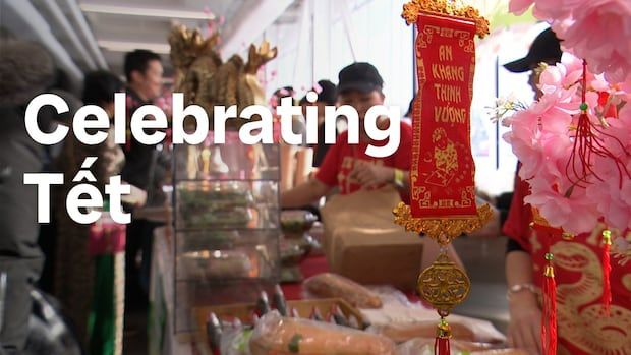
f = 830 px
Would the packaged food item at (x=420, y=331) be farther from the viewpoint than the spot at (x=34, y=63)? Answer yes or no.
No.
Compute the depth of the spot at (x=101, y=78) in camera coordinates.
Roughly 207.3 cm.
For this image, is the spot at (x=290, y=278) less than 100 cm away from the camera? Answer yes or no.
No.
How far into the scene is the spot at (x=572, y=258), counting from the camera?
Roughly 152.6 cm.
